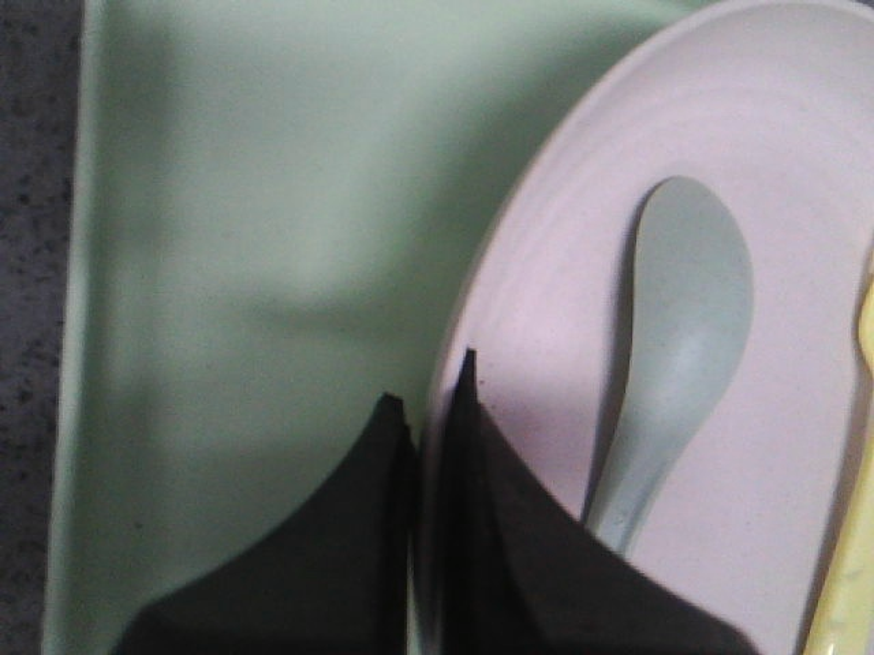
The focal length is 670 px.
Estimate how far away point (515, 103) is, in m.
0.183
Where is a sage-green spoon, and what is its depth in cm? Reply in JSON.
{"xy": [693, 272], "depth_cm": 17.9}
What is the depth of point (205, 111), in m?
0.141
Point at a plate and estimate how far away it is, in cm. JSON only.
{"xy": [747, 98], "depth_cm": 18.3}
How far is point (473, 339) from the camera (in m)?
0.147
